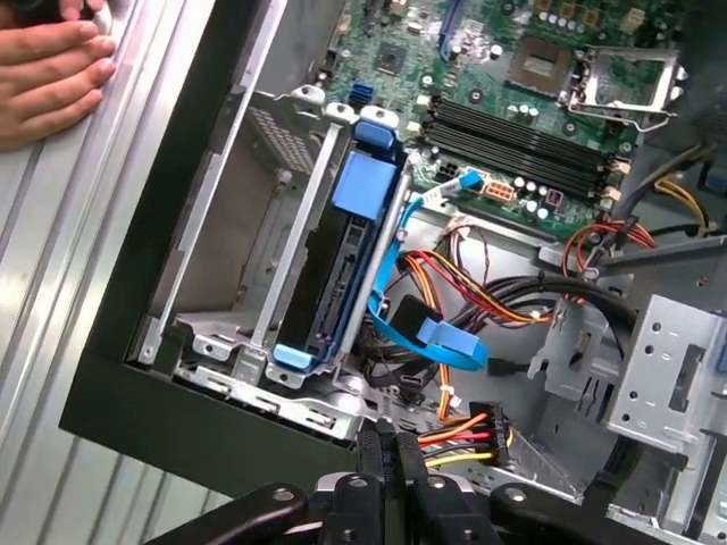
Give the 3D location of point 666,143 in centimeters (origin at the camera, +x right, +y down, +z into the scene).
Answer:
(22.9, -10.2, 33.6)

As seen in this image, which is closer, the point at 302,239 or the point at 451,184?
the point at 302,239

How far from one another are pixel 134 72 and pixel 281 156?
0.17m

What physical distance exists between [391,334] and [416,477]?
13.2cm

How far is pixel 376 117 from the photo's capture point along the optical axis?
201mm

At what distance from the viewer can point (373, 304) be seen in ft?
0.87

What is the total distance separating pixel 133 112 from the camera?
1.226 ft

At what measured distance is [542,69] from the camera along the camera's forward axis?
34.1 centimetres

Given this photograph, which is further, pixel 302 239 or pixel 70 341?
pixel 70 341

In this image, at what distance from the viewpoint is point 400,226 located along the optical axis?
28.2 centimetres

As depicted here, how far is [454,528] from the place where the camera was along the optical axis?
0.287 ft

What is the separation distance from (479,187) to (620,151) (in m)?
0.11

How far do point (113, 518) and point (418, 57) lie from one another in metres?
0.44

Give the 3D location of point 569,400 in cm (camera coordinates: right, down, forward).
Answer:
(13.9, 8.2, 30.1)

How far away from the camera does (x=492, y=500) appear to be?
0.353 ft

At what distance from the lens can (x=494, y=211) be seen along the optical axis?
1.131 ft

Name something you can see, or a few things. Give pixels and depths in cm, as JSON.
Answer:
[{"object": "disk", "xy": [340, 274], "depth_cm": 20.6}]

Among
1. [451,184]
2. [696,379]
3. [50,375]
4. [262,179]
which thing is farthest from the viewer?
[50,375]
